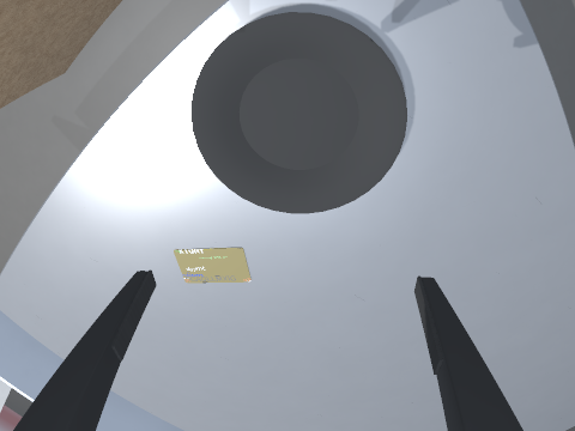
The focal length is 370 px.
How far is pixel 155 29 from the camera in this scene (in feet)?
3.056

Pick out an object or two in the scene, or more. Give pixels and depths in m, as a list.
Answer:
- plate [298,113]: 0.318 m
- card [213,265]: 0.433 m

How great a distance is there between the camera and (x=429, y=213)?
371 millimetres

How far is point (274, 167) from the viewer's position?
0.349 m

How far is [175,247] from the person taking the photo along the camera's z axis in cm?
42.3

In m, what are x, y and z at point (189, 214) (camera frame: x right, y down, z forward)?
(-0.105, -0.001, 0.395)

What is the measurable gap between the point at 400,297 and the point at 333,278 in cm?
9.3

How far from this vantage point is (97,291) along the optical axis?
19.11 inches

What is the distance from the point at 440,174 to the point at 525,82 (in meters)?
0.125

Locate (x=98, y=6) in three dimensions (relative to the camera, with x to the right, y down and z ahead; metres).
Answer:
(-0.501, -0.533, 0.783)

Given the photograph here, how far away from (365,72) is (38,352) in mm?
775

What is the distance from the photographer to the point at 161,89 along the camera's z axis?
1.038ft

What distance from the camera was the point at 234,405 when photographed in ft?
2.120

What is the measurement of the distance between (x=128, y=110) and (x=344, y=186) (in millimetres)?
220

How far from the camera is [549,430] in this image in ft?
2.482
